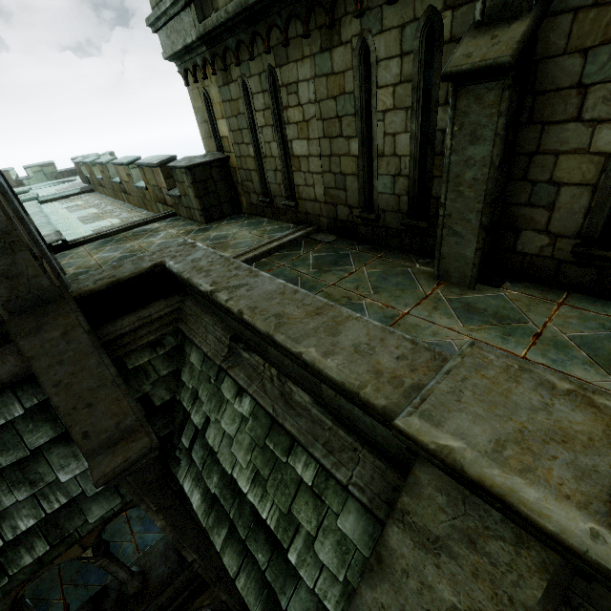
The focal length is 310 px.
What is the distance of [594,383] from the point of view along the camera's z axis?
2.66 meters

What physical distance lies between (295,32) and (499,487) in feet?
21.3

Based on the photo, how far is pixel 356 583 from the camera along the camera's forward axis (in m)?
2.34

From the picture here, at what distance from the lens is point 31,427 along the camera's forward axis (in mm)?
3887

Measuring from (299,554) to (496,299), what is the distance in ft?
11.7

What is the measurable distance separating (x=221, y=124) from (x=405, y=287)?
6.63 metres

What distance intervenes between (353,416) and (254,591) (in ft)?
6.67

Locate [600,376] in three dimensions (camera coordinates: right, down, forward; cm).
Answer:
(261, 63, 271)

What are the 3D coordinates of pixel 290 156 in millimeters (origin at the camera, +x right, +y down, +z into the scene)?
(-310, -3135, 6410)

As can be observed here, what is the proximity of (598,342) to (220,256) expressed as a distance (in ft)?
15.2

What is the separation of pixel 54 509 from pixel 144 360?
2.00m

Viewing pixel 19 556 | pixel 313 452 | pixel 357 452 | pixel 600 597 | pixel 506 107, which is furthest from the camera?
pixel 19 556

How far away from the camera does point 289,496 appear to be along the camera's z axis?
2.89 m

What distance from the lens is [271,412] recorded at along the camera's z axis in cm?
324

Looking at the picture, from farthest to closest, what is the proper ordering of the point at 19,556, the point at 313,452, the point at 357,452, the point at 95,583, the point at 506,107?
the point at 95,583 > the point at 19,556 > the point at 506,107 > the point at 313,452 > the point at 357,452

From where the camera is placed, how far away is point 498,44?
2.83 m

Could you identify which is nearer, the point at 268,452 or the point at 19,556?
the point at 268,452

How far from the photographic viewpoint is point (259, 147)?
720cm

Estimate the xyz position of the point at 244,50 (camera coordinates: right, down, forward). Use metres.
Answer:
(-1.19, -5.03, 6.02)

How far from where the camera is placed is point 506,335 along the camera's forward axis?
3.30m

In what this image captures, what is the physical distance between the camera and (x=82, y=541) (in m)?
4.19

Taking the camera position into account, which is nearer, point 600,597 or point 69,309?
point 600,597

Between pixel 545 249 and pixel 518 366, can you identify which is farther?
pixel 545 249
